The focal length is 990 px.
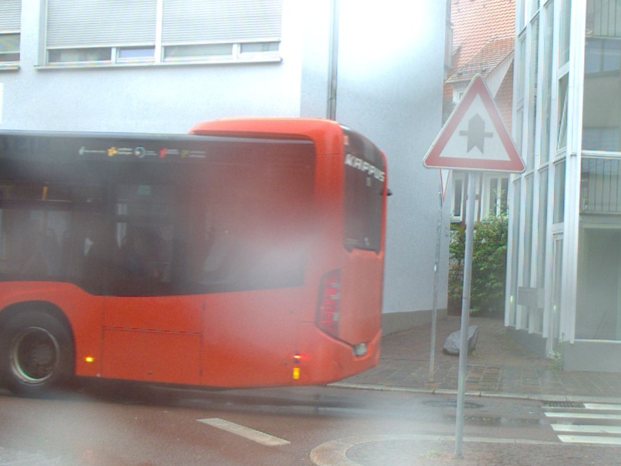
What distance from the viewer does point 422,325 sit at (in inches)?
873

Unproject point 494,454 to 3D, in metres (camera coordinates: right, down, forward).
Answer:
(1.51, 1.74, 8.02)

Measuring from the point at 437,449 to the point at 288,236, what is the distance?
305cm

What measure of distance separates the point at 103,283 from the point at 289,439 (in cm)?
313

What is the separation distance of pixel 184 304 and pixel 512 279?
11661 mm

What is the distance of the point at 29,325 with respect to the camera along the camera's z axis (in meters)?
11.2

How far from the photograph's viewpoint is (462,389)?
13.5m

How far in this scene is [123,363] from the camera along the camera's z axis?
35.3 feet

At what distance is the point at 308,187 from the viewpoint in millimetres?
10563

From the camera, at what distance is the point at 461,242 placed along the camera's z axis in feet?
87.1

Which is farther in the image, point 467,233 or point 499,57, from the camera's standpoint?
point 499,57

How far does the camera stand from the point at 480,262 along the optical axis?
26.1m

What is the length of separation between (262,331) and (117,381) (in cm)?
181

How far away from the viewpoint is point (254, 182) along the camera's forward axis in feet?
34.2

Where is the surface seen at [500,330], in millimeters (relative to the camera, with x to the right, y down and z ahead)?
(4326, 2127, 22224)

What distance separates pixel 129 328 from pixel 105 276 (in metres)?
1.15

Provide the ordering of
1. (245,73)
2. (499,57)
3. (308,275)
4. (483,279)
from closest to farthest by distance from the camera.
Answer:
1. (308,275)
2. (245,73)
3. (483,279)
4. (499,57)

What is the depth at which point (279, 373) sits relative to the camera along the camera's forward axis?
10263mm

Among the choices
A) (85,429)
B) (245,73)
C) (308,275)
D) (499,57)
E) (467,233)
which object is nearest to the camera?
(85,429)

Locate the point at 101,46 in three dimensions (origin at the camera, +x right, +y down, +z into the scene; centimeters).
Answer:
(-360, -308, 1764)

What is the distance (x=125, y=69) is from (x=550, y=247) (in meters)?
7.89

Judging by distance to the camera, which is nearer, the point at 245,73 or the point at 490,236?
the point at 245,73

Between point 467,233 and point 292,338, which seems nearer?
point 292,338
